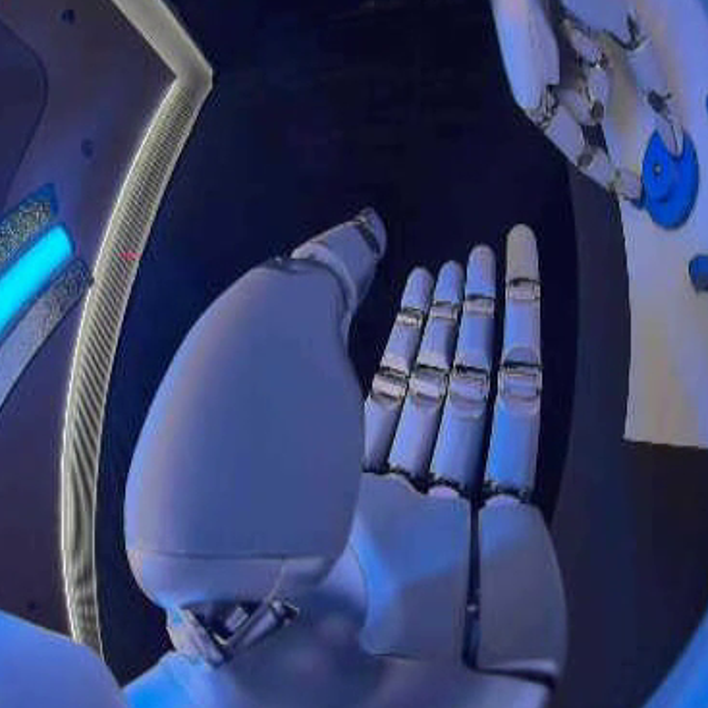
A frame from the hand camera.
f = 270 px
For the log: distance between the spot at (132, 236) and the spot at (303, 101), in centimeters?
98.1 centimeters
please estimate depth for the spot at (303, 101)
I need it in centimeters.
79.5 centimeters
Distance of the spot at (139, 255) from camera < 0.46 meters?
no
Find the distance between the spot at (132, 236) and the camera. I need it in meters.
0.938 meters
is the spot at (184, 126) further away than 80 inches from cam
no
